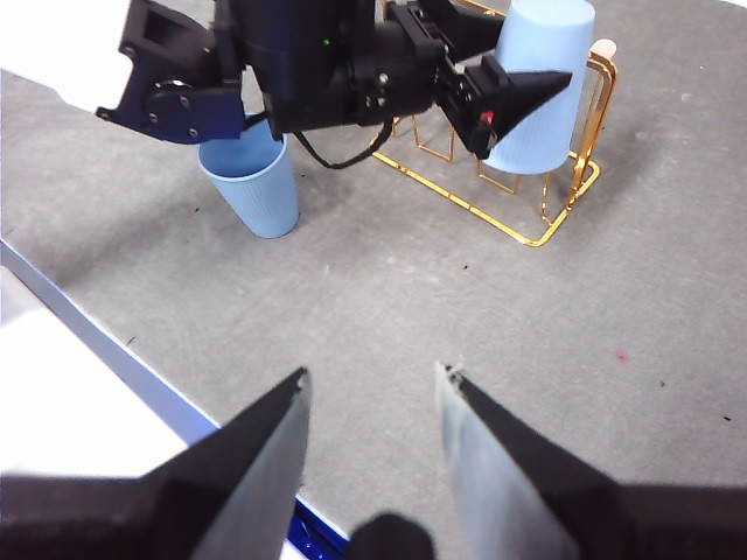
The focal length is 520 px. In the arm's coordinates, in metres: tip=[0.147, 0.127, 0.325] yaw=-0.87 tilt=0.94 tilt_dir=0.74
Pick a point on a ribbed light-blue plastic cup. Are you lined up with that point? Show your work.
Ribbed light-blue plastic cup: at (250, 189)
Spot straight below the gripper: (402, 538)
Gap right in the image ~ -0.129 m
Gap up in the image ~ 0.269 m
Image right, in the arm's axes = (cos(yaw), sin(yaw)) = (cos(-0.87), sin(-0.87)) = (0.645, -0.764)
Image up, in the arm's axes = (-sin(yaw), cos(yaw)) = (0.764, 0.645)
Move = gap right * image right + gap up * image up = -0.129 * (0.645, -0.764) + 0.269 * (0.764, 0.645) = (0.122, 0.272) m
Target = tip + move = (0.147, 0.127) + (0.122, 0.272) = (0.269, 0.399) m
Distance to move = sqrt(0.122**2 + 0.272**2) = 0.298 m
Lined up (within 0.02 m)? 0.298 >= 0.02, so no
